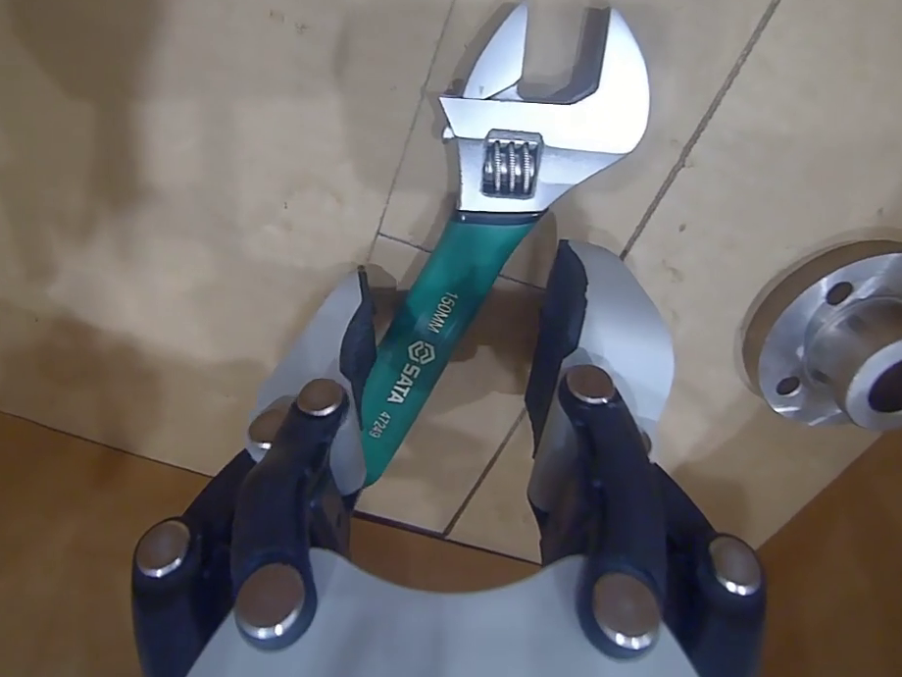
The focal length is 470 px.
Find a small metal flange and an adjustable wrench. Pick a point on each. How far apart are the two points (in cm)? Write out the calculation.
Small metal flange: at (859, 347), depth ≈ 10.5 cm
Adjustable wrench: at (480, 215), depth ≈ 10.6 cm
Difference in the image plane ≈ 9.6 cm
Depth difference = 10.6 - 10.5 = 0.1 cm
Straight-line distance = √(difference in the image plane² + depth difference²) = √(9.6² + 0.1²) = 9.6 cm
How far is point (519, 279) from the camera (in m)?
0.12
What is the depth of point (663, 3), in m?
0.09
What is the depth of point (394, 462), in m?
0.16
